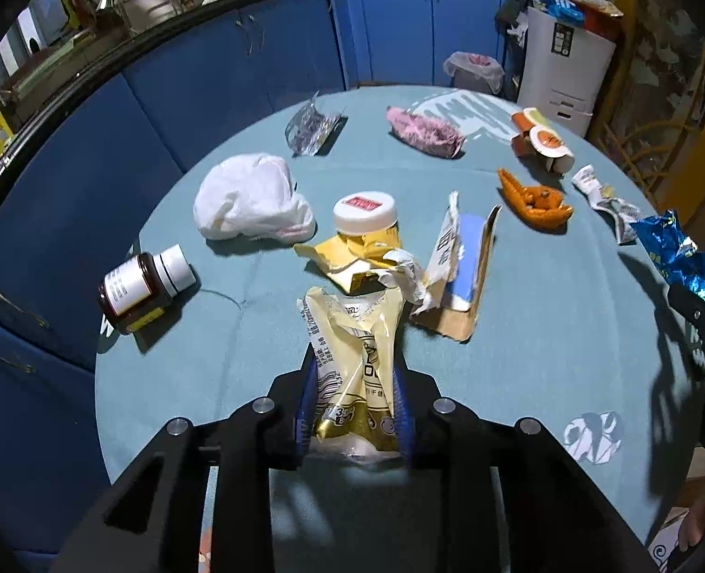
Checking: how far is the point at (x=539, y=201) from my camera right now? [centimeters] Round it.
~17 centimetres.
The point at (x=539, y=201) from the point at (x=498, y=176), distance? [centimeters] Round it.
~4 centimetres.
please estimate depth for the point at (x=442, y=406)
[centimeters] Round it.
~8 centimetres.
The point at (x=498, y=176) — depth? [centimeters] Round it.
~18 centimetres.
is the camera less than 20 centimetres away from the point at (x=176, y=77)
No.
